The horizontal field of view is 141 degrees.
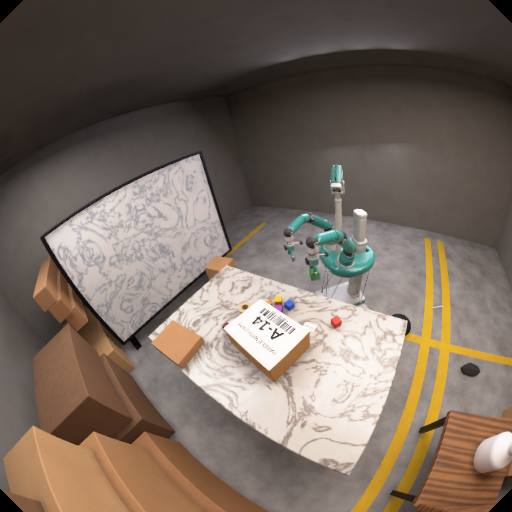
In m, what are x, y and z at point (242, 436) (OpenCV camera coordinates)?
(-0.118, 1.581, 1.342)

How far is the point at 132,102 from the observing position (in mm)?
2076

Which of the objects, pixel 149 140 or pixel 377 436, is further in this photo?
pixel 149 140

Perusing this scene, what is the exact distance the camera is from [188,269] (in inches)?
113.63

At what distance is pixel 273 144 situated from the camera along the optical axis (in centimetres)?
407.1

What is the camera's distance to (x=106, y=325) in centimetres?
196.2

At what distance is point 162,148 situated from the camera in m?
3.209

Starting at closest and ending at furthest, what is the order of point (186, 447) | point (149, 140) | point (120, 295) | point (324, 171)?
point (186, 447)
point (120, 295)
point (149, 140)
point (324, 171)

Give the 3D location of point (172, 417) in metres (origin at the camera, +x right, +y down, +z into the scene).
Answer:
(-0.842, 1.629, 1.540)

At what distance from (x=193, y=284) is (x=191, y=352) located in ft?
6.658

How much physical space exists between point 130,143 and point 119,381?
343.5cm

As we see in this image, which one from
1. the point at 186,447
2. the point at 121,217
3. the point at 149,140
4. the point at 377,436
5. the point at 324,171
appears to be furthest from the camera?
the point at 324,171

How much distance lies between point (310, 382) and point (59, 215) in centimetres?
365.8

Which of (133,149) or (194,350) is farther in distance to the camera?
(133,149)

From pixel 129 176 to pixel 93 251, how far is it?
68.87 inches

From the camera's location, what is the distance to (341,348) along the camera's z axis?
1.180m

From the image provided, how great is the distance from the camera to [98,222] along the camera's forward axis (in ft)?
5.746

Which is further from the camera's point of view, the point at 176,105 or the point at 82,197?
the point at 176,105

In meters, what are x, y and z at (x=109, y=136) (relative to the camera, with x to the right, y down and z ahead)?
(-2.352, -1.918, 2.373)

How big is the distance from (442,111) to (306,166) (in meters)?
2.932

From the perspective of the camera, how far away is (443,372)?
4.015 feet

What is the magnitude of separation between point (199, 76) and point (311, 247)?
2.831 metres

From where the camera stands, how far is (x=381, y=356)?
104.2 cm
